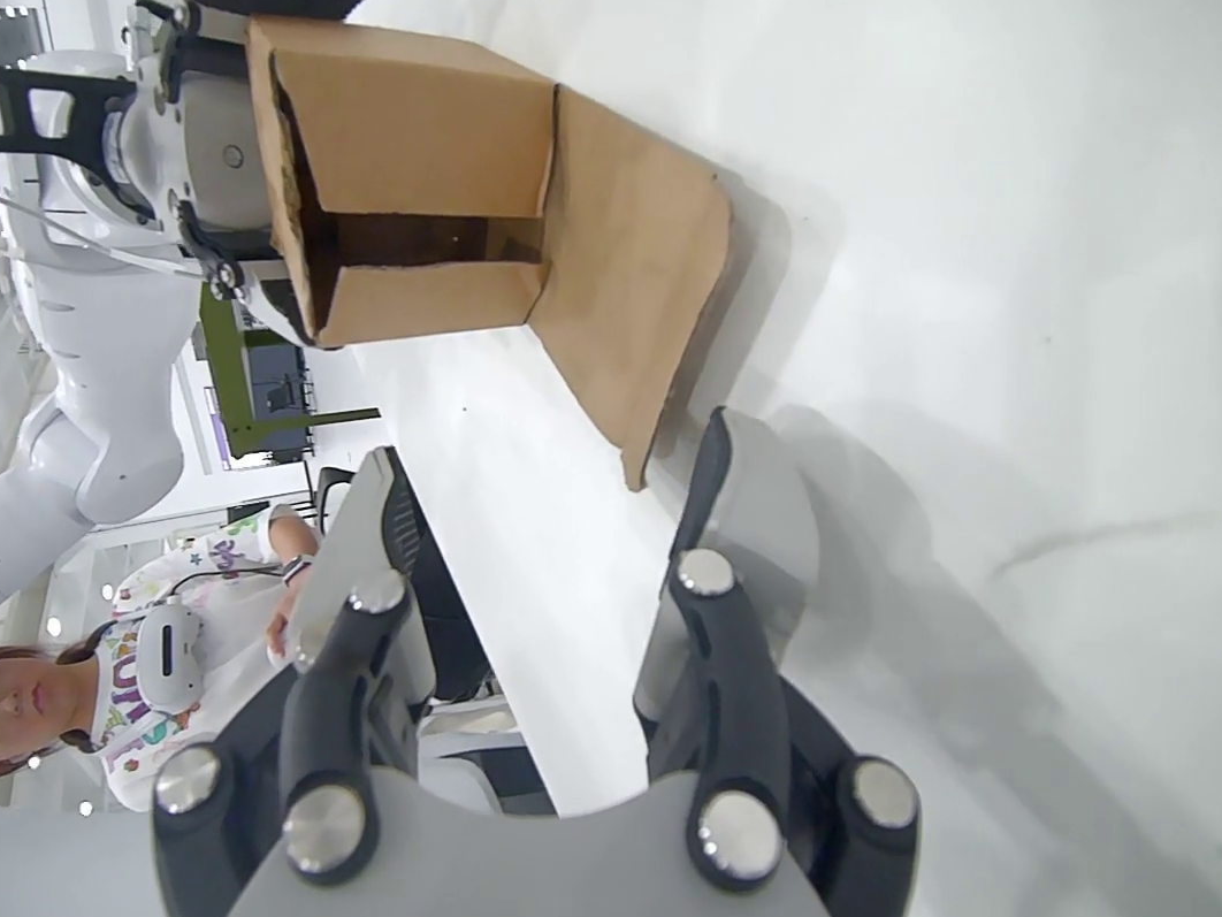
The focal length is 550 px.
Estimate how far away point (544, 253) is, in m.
0.18
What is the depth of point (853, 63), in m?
0.08
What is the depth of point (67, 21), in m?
4.02
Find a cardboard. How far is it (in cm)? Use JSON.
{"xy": [441, 189], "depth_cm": 15.6}
